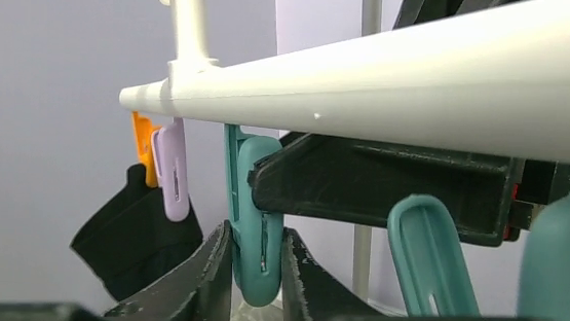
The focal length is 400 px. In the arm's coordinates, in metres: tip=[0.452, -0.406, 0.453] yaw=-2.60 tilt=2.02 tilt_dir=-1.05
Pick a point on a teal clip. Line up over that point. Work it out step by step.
Teal clip: at (258, 228)
Going straight down, the gripper lands at: (259, 235)
Error right in the image: about 0.001 m
Error up in the image: about -0.014 m
Image right, in the arm's axes = (cos(yaw), sin(yaw)) = (cos(-2.60), sin(-2.60)) = (-0.857, -0.516)
Image up, in the arm's axes = (-sin(yaw), cos(yaw)) = (0.516, -0.857)
Move = error right * image right + error up * image up = 0.001 * (-0.857, -0.516) + (-0.014) * (0.516, -0.857) = (-0.008, 0.011) m
New position = tip + move = (0.452, -0.406) + (-0.008, 0.011) = (0.444, -0.395) m
Distance to move = sqrt((-0.008)^2 + 0.011^2) = 0.014 m
Already lined up (within 0.02 m)? 0.014 < 0.02, so yes
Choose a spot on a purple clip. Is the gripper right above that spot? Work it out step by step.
Purple clip: at (168, 141)
Going straight down, the gripper lands at: (259, 235)
Error right in the image: about -0.061 m
Error up in the image: about 0.103 m
Image right, in the arm's axes = (cos(yaw), sin(yaw)) = (cos(-2.60), sin(-2.60)) = (-0.857, -0.516)
Image up, in the arm's axes = (-sin(yaw), cos(yaw)) = (0.516, -0.857)
Move = error right * image right + error up * image up = -0.061 * (-0.857, -0.516) + 0.103 * (0.516, -0.857) = (0.105, -0.057) m
New position = tip + move = (0.452, -0.406) + (0.105, -0.057) = (0.557, -0.463) m
Distance to move = sqrt(0.105^2 + (-0.057)^2) = 0.119 m
Lined up (within 0.02 m)? 0.119 >= 0.02, so no
